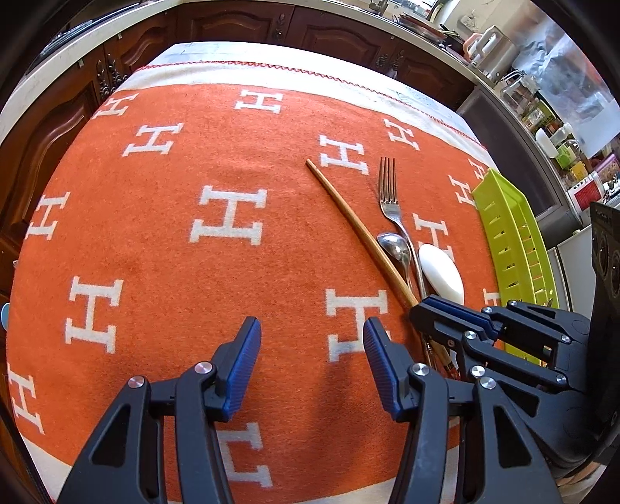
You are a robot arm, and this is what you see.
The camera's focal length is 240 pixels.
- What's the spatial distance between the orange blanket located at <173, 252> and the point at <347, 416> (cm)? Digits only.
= 14.5
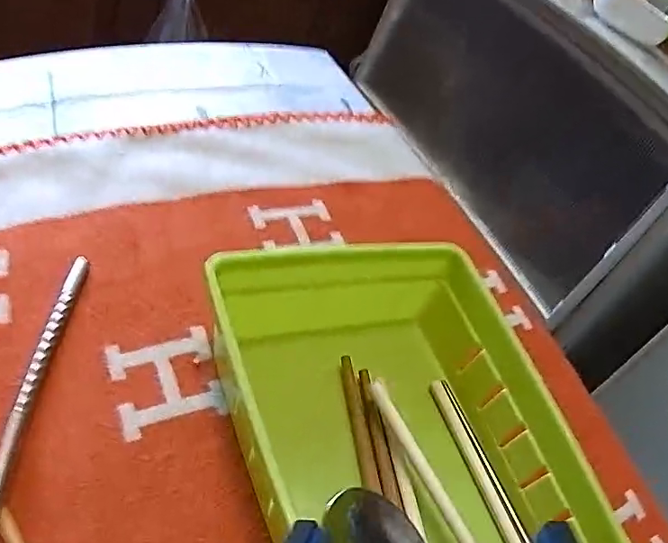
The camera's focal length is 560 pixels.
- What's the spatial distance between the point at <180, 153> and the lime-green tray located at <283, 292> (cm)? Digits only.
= 14.2
